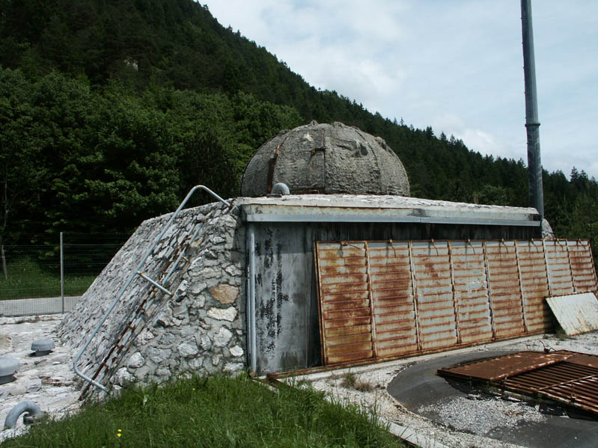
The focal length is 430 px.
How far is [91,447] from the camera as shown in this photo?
3.19 m

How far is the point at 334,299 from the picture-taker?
590 cm

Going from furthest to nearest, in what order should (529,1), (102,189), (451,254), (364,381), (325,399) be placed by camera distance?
(102,189)
(529,1)
(451,254)
(364,381)
(325,399)

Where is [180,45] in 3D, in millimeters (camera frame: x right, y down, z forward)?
(-15522, -23478, 56178)

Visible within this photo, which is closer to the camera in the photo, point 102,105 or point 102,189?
point 102,189

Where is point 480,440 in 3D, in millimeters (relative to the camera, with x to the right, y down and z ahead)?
(1520, 1815, 3594)

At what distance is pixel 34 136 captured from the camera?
78.8 ft

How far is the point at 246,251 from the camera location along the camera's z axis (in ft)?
19.0

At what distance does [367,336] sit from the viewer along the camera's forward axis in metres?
6.03

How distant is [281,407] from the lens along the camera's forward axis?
13.0ft

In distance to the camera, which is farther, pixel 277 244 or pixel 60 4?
pixel 60 4

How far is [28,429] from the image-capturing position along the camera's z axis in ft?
13.0

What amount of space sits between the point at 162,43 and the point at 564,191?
57.8 meters

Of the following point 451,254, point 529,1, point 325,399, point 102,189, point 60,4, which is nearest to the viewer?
point 325,399

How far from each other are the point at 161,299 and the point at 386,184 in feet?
16.3

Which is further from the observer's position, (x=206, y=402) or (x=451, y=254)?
(x=451, y=254)

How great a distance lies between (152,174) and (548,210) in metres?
34.9

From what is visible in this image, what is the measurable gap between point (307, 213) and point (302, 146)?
266cm

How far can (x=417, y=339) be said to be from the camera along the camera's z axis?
6.43 metres

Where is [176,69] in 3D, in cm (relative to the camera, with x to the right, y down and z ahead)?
(-1356, -1703, 4728)

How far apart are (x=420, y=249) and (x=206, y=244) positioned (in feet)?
11.1

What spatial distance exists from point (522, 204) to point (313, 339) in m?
49.3

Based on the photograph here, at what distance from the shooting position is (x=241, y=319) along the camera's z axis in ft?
18.5
